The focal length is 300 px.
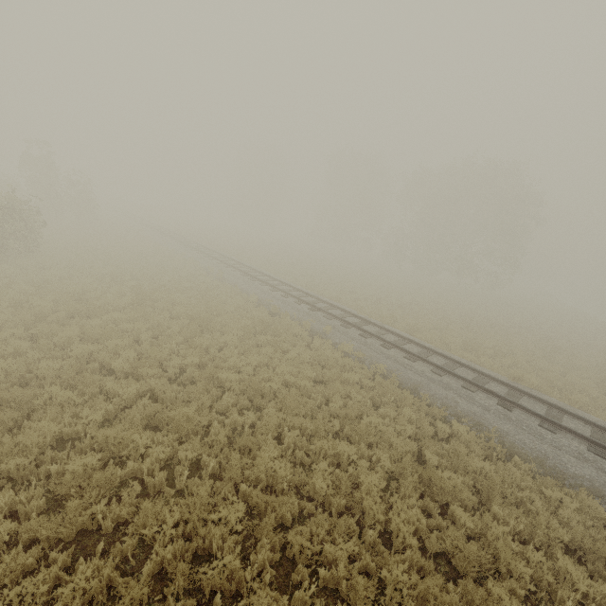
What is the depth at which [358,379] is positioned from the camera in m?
10.8

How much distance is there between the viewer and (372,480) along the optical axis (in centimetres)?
641

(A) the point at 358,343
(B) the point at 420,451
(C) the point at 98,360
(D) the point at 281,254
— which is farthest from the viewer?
(D) the point at 281,254

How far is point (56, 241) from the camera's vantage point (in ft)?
69.2

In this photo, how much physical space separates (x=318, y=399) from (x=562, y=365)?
53.8 feet

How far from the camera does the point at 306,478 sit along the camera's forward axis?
639 centimetres

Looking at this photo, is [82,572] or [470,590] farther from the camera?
[470,590]

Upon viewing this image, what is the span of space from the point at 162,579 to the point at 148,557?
44 centimetres

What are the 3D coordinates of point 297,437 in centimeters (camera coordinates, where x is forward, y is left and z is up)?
(752, 13, -335)

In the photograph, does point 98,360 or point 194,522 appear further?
point 98,360

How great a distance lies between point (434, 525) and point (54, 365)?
10.1 meters

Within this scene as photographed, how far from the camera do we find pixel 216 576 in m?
4.42

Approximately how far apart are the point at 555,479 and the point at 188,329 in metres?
12.8

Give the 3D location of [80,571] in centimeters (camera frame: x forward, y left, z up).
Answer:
(422, 310, -374)

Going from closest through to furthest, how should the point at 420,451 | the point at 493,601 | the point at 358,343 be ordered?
the point at 493,601 → the point at 420,451 → the point at 358,343

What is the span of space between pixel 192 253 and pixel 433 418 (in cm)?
2335

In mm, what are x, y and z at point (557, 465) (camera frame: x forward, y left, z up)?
(8344, -7001, -4472)

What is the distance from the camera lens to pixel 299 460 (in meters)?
7.15

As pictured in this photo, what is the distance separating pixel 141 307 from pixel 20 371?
17.2 ft

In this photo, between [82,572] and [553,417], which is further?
[553,417]

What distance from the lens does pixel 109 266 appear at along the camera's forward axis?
17.7 m
